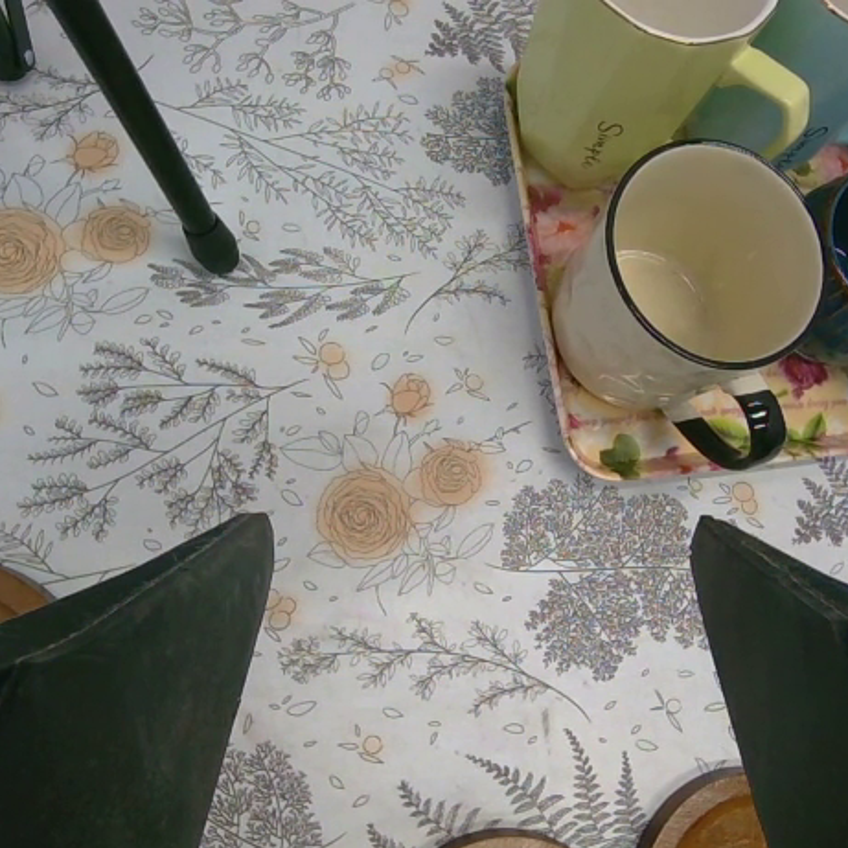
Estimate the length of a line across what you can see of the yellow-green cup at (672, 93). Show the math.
Actual size ≈ 11.9 cm
Opposite edges: (517, 93), (808, 93)
Apparent size = 808 − 517 = 291 px
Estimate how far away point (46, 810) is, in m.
0.074
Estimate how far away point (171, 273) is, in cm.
30.8
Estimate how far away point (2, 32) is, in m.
0.285
